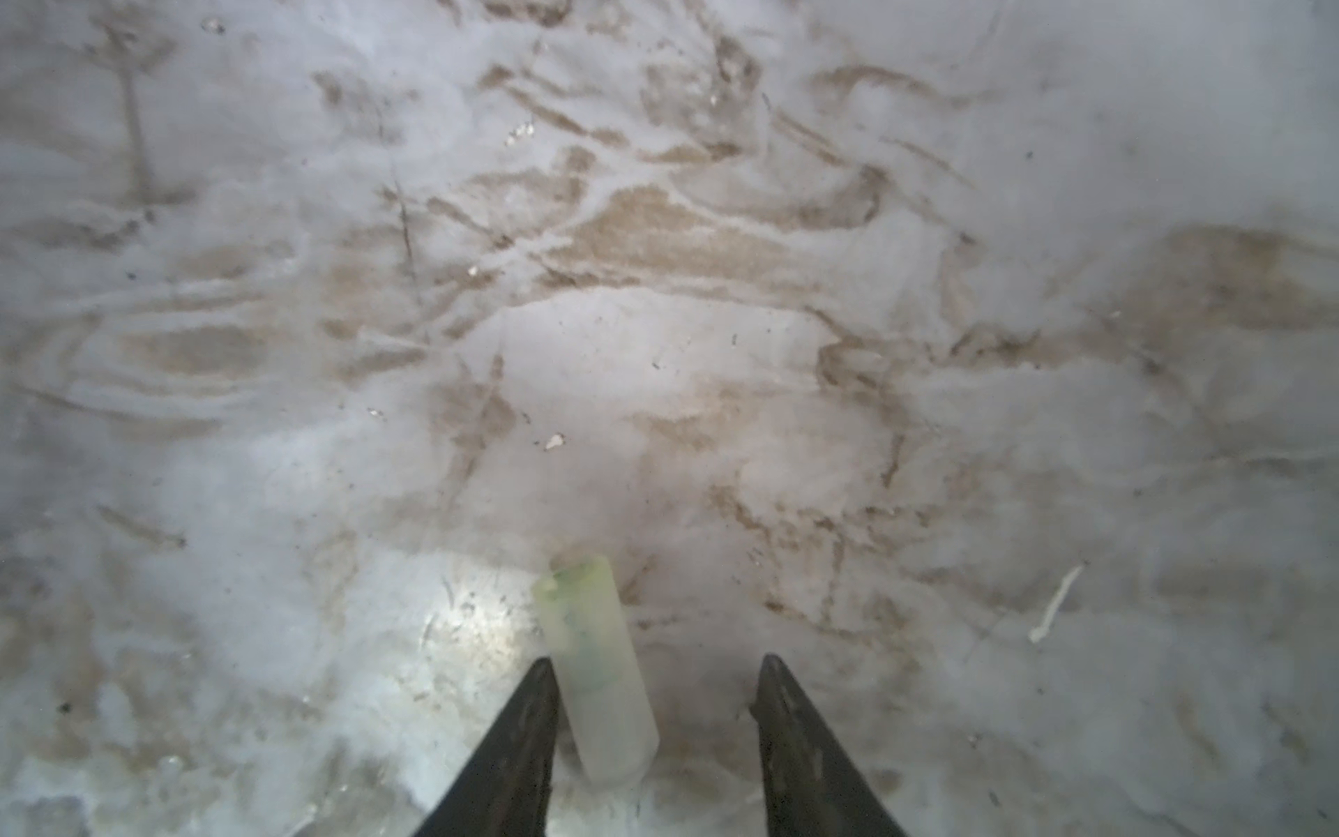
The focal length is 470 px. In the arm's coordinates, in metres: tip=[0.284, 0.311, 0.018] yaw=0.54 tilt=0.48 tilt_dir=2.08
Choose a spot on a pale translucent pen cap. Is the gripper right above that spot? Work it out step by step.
Pale translucent pen cap: pixel (598, 674)
Where the gripper would land: (662, 677)
Error right in the picture ≈ -0.013 m
Error up in the picture ≈ 0.001 m
Picture right, in the arm's axes = (cos(yaw), sin(yaw)) = (cos(0.54), sin(0.54)) = (0.858, 0.514)
Picture up, in the arm's axes = (-sin(yaw), cos(yaw)) = (-0.514, 0.858)
Move = error right × picture right + error up × picture up = -0.013 × (0.858, 0.514) + 0.001 × (-0.514, 0.858) = (-0.012, -0.006) m
Target = tip + move = (0.284, 0.311) + (-0.012, -0.006) = (0.272, 0.305) m
Distance to move = √((-0.012)² + (-0.006)²) = 0.013 m
Lined up (within 0.02 m)? 0.013 < 0.02, so yes
